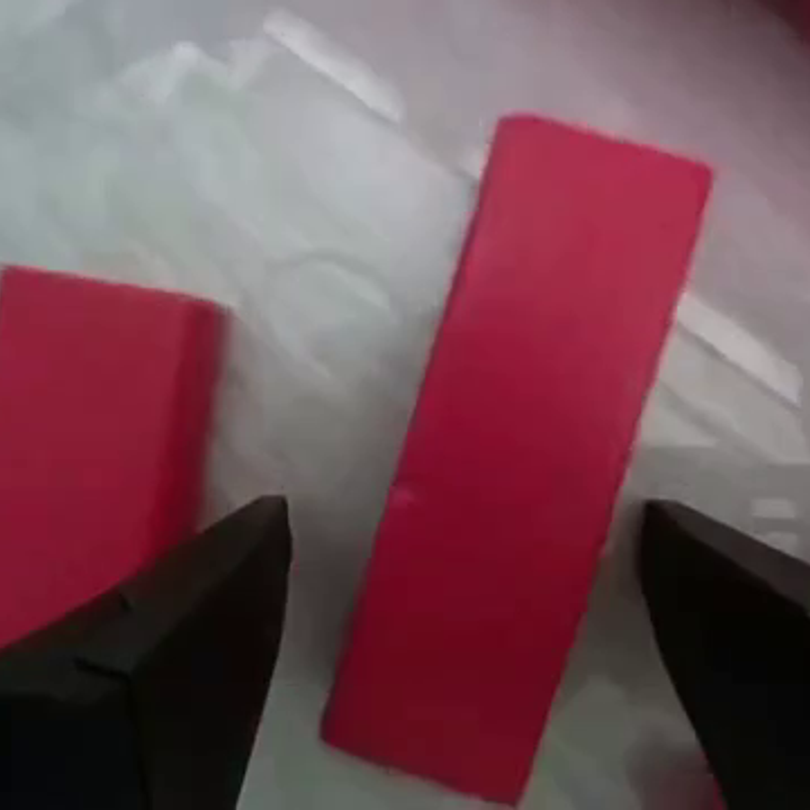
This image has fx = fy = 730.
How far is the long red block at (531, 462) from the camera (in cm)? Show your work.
True size ≈ 2.8 cm
Edge pixels: (409, 427), (619, 488)
Size in pixels = √((619 - 409)² + (488 - 427)²) = 219 px
Depth = focal length × true size / size in pixels = 730 × 2.8 / 219 = 9.3 cm
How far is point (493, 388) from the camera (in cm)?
9.5
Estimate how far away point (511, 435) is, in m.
0.095
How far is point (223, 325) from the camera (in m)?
0.116
